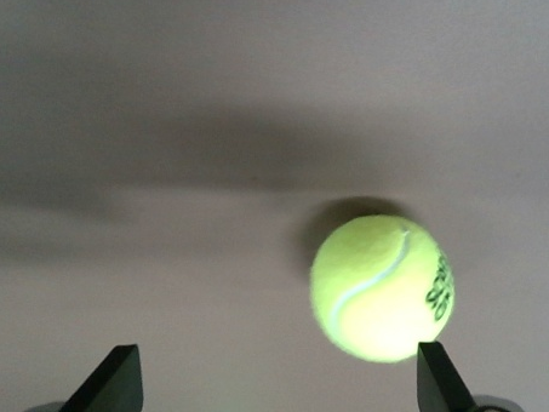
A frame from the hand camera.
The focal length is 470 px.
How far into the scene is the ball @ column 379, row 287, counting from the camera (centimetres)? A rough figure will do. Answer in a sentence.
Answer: The ball @ column 379, row 287 is at a depth of 20 cm.
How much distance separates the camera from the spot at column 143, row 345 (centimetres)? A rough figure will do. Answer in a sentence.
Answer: Seen from the camera, the spot at column 143, row 345 lies at a depth of 30 cm.
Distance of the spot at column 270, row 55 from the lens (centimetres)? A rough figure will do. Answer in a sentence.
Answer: The distance between the camera and the spot at column 270, row 55 comes out to 18 cm.
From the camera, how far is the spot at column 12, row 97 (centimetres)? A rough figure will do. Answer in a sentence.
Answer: The distance between the lens and the spot at column 12, row 97 is 19 cm.
